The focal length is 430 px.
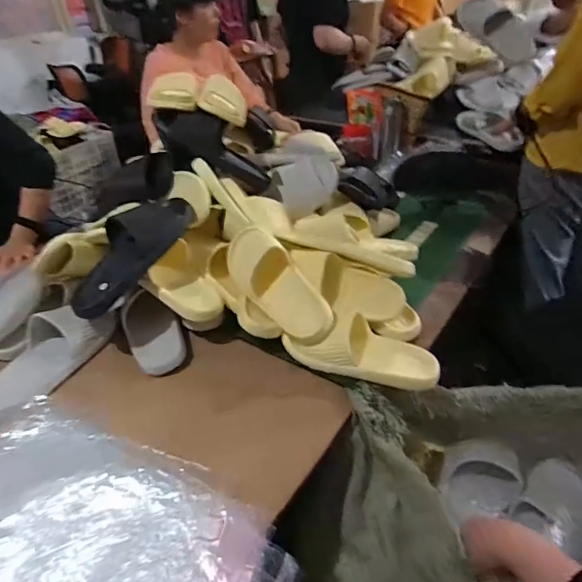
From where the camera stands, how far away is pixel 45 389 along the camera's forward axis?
723mm

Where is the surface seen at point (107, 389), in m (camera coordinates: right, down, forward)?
(-0.336, 0.181, 0.781)

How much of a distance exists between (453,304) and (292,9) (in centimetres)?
207.0

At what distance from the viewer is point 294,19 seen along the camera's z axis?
7.523 feet

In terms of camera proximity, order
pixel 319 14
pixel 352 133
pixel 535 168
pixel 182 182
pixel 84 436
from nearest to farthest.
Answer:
pixel 84 436 < pixel 182 182 < pixel 535 168 < pixel 352 133 < pixel 319 14

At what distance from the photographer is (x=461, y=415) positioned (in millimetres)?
732

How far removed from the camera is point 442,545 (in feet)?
2.03

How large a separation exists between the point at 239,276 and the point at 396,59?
1.46 meters

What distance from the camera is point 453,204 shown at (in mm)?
1347

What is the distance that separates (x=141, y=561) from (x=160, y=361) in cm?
32.5

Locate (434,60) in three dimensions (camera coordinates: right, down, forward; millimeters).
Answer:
(592, -951, 1781)

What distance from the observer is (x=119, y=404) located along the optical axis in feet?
2.58

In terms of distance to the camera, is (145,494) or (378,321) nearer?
(145,494)

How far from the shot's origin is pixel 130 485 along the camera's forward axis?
534 millimetres

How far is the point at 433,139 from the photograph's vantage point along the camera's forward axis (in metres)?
1.56

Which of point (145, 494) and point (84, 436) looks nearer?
point (145, 494)

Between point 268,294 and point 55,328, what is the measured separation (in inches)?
15.11

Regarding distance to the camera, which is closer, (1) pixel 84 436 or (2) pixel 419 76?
(1) pixel 84 436

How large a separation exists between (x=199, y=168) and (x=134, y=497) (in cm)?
59.8

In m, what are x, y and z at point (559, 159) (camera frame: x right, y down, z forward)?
(0.695, -0.342, 1.131)

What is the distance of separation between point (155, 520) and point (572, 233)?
1349mm

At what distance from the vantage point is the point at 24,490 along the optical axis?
1.774ft

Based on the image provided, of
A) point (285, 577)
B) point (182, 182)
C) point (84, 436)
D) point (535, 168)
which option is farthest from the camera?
point (535, 168)
